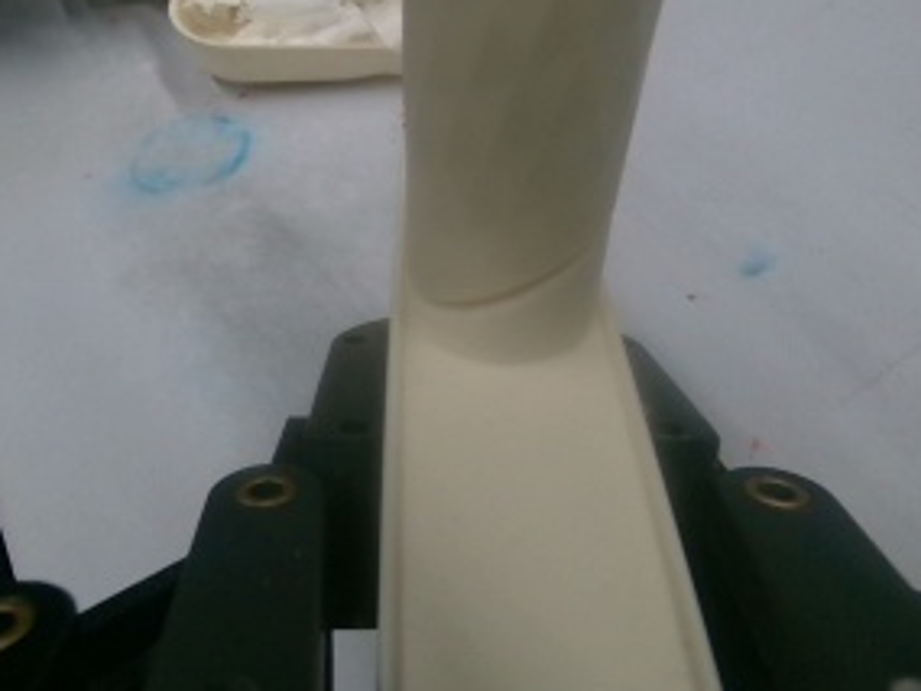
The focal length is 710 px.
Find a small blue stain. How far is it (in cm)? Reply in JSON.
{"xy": [192, 154], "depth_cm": 27.6}
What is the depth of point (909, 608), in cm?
5.7
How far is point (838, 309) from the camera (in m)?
0.200
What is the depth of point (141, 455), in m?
0.206
